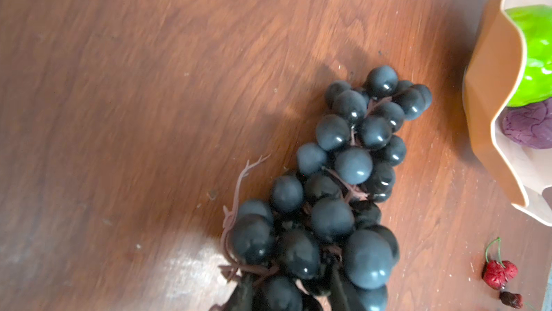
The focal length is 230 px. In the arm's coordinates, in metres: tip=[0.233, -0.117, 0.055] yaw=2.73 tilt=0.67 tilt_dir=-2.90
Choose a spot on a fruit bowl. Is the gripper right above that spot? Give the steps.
Fruit bowl: pixel (525, 170)
Going straight down, the gripper lands at: (293, 282)
Error right in the image ≈ 0.306 m
Error up in the image ≈ 0.012 m
Image right, in the arm's axes = (cos(yaw), sin(yaw)) = (cos(2.73), sin(2.73)) = (-0.916, 0.400)
Image up, in the arm's axes = (-sin(yaw), cos(yaw)) = (-0.400, -0.916)
Move = error right × image right + error up × image up = 0.306 × (-0.916, 0.400) + 0.012 × (-0.400, -0.916) = (-0.285, 0.111) m
Target = tip + move = (0.233, -0.117) + (-0.285, 0.111) = (-0.052, -0.006) m
Length of the move = √((-0.285)² + 0.111²) = 0.306 m
Lined up (within 0.02 m)? 0.306 ≥ 0.02, so no
